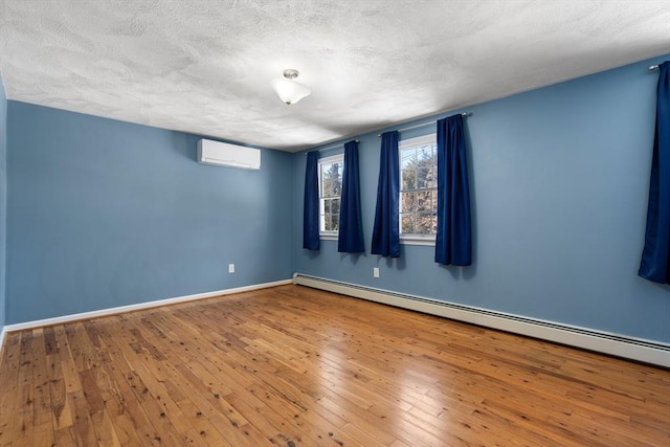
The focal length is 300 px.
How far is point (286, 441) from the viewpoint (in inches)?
59.6

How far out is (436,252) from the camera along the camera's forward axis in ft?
11.6

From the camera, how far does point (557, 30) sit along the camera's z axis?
6.61 ft

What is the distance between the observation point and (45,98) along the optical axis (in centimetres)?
306

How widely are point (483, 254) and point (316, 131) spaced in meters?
2.69

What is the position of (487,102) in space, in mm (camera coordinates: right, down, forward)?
(1636, -1304, 3230)

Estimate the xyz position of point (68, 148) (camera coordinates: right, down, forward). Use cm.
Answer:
(-301, -85, 339)

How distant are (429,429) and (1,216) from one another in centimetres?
408

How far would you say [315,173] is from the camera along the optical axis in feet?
16.9

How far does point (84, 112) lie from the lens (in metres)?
3.45

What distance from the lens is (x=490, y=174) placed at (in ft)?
10.6

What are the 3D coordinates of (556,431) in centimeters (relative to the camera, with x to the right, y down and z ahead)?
(116, 109, 158)

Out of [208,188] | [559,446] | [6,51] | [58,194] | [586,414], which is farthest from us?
[208,188]

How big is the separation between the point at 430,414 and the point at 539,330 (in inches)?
68.5

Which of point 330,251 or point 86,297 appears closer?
point 86,297

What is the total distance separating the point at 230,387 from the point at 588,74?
382 cm

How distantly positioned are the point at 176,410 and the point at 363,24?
8.67 feet

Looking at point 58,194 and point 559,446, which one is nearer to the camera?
point 559,446

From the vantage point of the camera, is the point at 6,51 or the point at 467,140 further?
the point at 467,140

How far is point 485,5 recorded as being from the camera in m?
1.77

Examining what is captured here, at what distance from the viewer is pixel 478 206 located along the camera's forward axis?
3305mm

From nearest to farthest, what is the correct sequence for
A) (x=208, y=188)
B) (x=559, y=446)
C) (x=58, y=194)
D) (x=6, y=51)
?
1. (x=559, y=446)
2. (x=6, y=51)
3. (x=58, y=194)
4. (x=208, y=188)

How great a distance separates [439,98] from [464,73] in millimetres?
544
